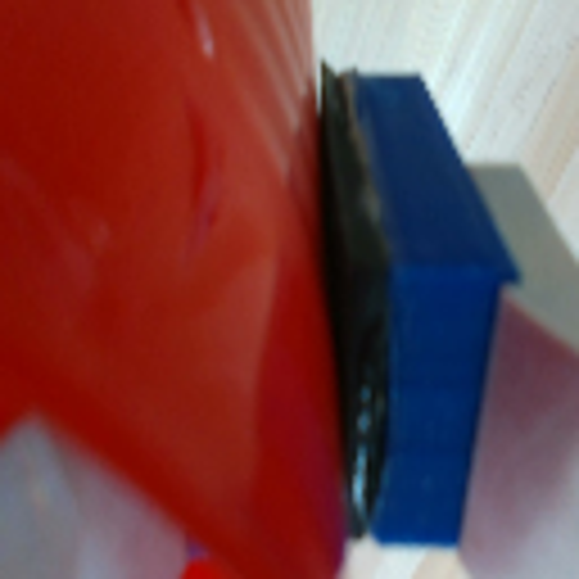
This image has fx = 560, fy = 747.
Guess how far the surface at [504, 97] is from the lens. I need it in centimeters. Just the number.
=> 36.9
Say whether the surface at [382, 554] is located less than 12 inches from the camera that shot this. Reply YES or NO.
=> NO.
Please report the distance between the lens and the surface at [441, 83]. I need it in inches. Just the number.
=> 14.5
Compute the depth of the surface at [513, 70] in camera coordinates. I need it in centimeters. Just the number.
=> 36.1
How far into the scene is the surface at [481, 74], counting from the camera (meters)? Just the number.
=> 0.363
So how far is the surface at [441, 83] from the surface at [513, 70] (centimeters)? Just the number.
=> 4.5
